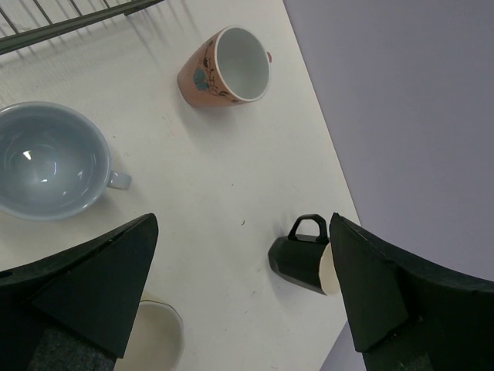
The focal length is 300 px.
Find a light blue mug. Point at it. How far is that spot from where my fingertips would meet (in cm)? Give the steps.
Where the fingertips would meet: pixel (242, 221), depth: about 14.9 cm
Light blue mug: pixel (55, 158), depth: about 27.5 cm
Forward = object depth - fingertip depth = 27.5 - 14.9 = 12.6 cm
Right of the fingertips: about -17.5 cm
Down from the fingertips: about -4.2 cm
Distance = sqrt(forward^2 + right^2 + down^2) = sqrt(12.6^2 + (-17.5)^2 + (-4.2)^2) = 22.0 cm
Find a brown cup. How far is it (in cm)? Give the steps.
Position in the image: (239, 77)
Opposite edges: (183, 66), (269, 66)
Apparent span = 269 - 183 = 86 px
Actual span: about 10.4 cm
Depth = focal length * actual span / apparent span = 300 * 10.4 / 86 = 36.3 cm
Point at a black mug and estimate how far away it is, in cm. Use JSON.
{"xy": [301, 258], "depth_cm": 44.2}
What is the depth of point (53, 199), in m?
0.27
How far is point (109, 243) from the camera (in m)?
0.10
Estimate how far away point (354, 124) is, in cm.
57.2
